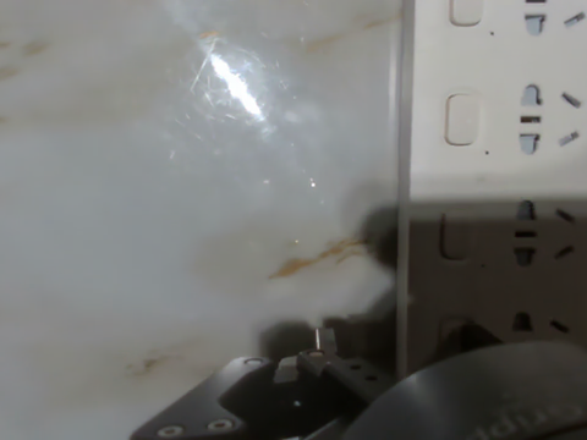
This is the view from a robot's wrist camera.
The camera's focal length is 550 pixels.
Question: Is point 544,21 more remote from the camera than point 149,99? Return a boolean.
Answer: False

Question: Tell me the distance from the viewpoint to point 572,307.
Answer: 20.9 cm.

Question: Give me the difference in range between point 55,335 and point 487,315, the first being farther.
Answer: 3.1 cm.

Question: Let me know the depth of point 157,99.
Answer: 23.1 cm.

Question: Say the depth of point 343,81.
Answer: 23.0 cm.

